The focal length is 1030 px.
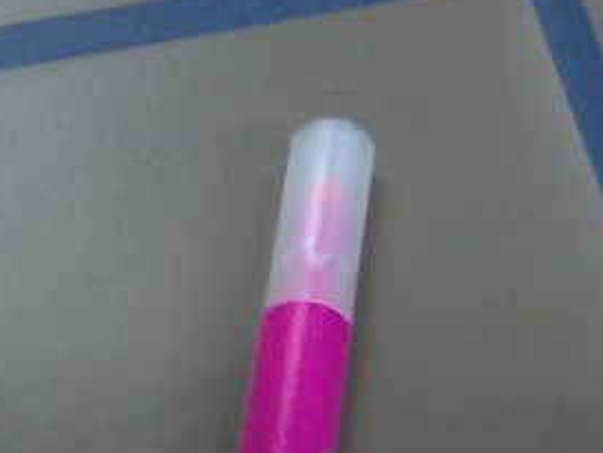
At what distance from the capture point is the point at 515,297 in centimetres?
19.1

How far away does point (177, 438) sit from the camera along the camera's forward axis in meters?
0.175

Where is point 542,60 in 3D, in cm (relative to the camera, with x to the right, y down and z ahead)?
(4.6, -3.2, 21.2)

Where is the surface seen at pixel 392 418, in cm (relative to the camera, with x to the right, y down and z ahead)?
(1.6, 3.3, 18.0)

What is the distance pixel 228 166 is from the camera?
0.650 feet

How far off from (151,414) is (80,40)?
79 millimetres

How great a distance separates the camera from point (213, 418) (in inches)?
6.97

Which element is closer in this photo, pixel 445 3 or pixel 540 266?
pixel 540 266

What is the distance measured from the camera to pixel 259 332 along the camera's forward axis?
7.27 inches

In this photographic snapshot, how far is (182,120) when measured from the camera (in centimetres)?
20.2

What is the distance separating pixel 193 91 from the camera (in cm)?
20.4

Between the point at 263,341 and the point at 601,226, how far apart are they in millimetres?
68

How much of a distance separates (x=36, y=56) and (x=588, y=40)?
10.9 centimetres

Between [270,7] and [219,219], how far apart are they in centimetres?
4.8

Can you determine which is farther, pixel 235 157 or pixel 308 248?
pixel 235 157

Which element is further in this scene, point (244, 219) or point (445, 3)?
point (445, 3)

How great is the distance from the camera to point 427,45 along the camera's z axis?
8.36 inches

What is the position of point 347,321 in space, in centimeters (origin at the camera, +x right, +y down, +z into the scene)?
(0.8, 1.6, 17.6)

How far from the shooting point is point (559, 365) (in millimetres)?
186

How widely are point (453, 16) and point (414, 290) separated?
0.060m
